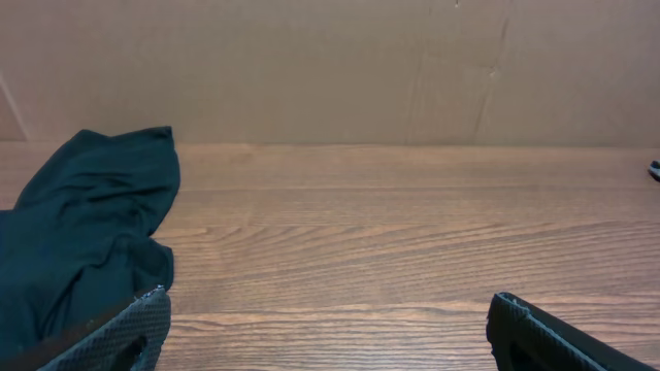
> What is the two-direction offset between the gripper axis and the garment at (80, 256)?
Move 22.2 cm left and 11.3 cm down.
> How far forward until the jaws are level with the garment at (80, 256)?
16.6 cm in the pointing direction.
